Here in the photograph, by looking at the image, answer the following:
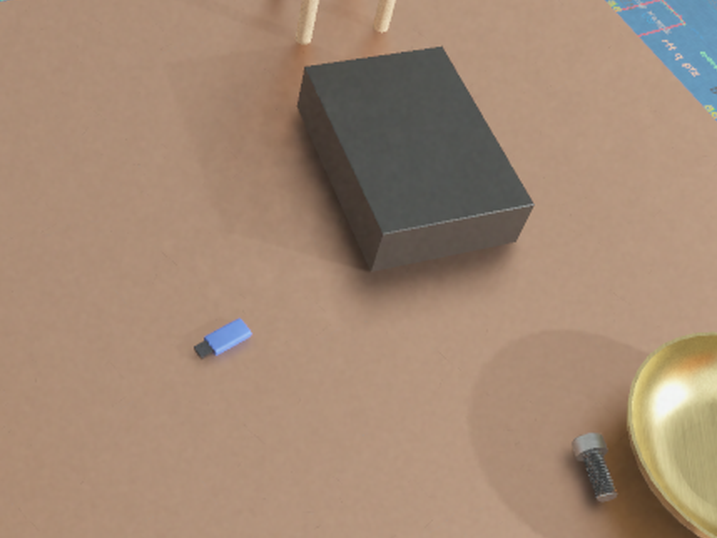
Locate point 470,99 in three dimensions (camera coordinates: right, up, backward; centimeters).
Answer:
(10.4, 15.8, -98.9)

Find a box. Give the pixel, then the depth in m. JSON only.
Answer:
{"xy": [411, 157], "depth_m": 0.933}

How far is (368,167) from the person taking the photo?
917 millimetres

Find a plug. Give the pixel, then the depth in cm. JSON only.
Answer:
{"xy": [223, 340], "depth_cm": 84.6}

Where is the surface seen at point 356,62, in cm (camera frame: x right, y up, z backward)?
(-0.1, 19.5, -99.1)

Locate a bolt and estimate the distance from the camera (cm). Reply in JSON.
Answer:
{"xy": [595, 465], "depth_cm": 83.2}

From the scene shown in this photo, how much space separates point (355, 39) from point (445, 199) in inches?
10.48

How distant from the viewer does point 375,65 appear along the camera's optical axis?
0.993 meters

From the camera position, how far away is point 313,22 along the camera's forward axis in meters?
1.055

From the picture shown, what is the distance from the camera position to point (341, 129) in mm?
938

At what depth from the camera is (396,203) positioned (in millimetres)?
900

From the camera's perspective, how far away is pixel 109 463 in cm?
77.7

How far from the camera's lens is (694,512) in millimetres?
839

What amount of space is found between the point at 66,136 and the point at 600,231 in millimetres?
501

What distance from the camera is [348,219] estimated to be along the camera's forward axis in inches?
37.33
